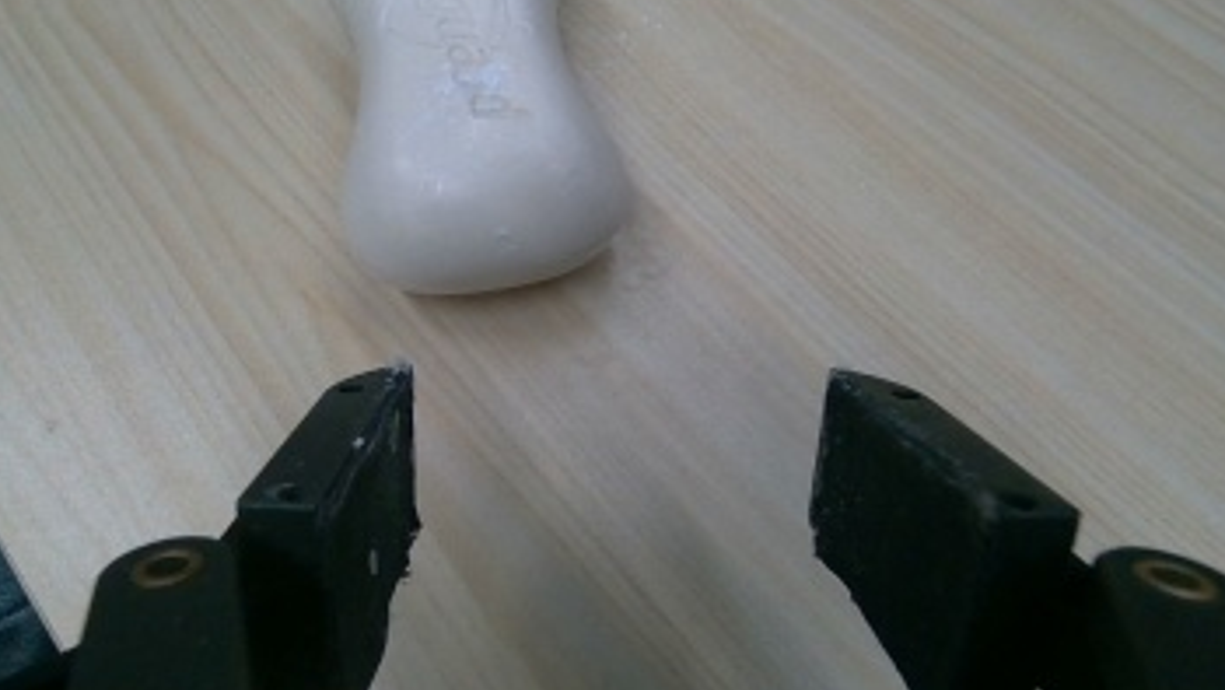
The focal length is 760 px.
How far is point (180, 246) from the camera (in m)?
0.154
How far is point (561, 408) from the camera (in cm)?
14.3
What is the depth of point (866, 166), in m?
0.164
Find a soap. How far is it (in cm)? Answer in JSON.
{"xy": [477, 110], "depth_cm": 12.9}
